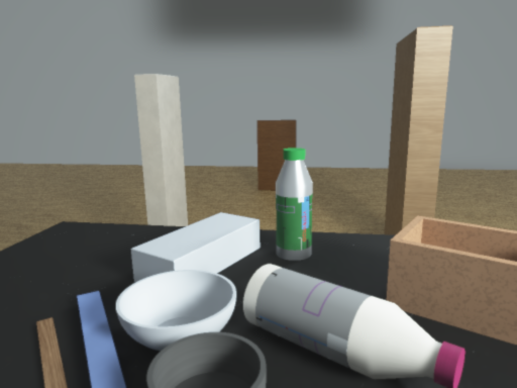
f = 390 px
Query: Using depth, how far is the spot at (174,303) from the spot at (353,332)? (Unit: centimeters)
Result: 19 centimeters.
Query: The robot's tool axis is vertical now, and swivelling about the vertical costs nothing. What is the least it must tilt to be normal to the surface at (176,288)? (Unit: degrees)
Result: 63°.
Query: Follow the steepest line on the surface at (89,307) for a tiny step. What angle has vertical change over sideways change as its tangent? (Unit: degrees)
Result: 0°.
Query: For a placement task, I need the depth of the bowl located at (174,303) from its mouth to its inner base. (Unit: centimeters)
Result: 4 centimeters.
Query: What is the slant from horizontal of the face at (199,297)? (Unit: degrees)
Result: 52°.
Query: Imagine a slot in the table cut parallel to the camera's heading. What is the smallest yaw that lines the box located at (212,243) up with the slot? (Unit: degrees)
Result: 33°.
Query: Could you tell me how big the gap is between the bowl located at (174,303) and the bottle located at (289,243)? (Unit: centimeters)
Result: 16 centimeters.
